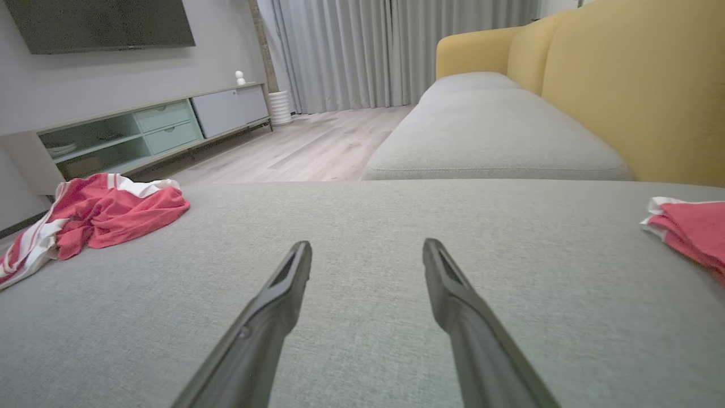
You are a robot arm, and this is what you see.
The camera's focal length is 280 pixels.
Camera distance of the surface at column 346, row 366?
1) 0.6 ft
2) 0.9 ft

1

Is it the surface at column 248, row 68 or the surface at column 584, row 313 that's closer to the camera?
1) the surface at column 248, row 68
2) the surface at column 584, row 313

2

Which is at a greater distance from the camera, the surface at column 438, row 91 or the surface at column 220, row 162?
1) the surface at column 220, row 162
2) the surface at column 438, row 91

1

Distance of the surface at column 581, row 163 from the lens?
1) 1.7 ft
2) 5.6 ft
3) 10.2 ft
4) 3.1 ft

1

